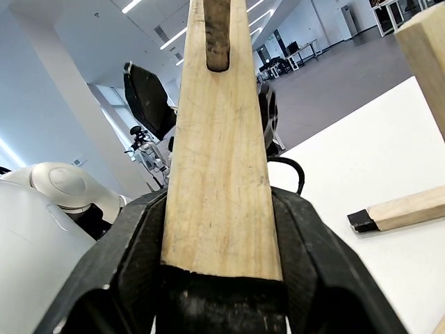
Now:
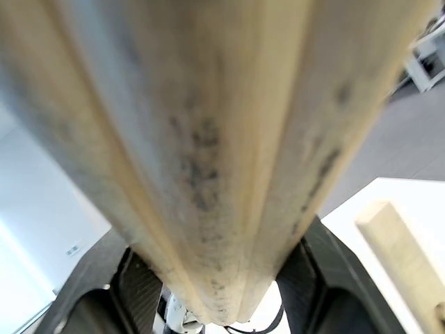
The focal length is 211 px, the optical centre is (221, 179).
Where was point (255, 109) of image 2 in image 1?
out of view
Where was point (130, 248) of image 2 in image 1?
on the gripper
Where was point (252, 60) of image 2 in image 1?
out of view
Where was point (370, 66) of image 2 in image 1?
out of view
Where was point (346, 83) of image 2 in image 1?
out of view
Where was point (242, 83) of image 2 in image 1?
out of view
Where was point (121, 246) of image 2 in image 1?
on the gripper
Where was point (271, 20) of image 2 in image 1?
out of view
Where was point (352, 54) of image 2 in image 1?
out of view
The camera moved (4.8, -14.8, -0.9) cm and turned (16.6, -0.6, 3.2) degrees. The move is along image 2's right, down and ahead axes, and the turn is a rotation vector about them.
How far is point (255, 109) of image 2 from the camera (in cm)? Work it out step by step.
Same point in image 1: out of view, so can't triangulate
Depth ≈ 3.4 cm
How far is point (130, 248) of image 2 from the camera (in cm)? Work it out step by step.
Same point in image 1: it moves with the camera, so can't triangulate
Depth ≈ 6.2 cm
